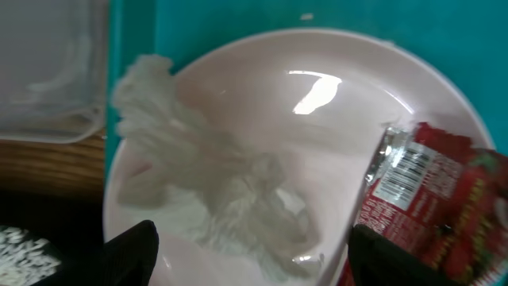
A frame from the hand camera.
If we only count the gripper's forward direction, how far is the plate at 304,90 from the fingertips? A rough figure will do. 5 cm.
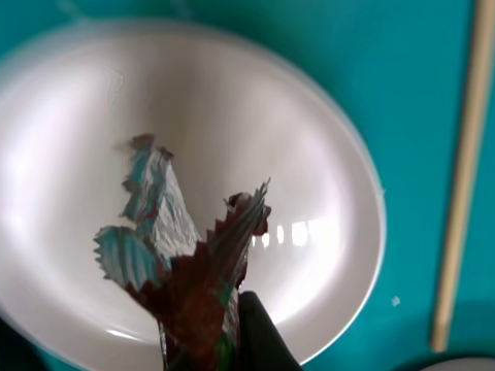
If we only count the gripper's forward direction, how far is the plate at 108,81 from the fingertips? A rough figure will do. 7 cm.
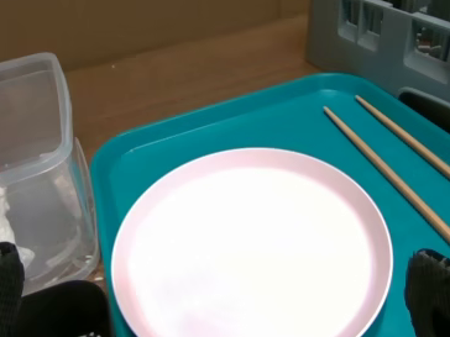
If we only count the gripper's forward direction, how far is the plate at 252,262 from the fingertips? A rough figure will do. 14 cm.
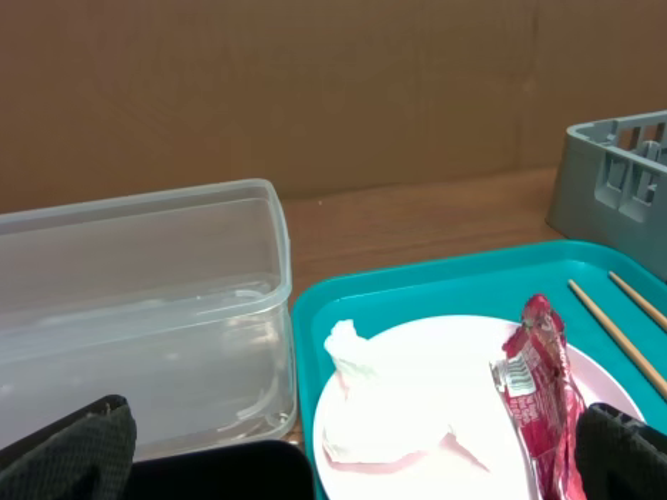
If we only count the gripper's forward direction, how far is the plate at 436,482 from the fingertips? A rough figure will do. 10 cm.
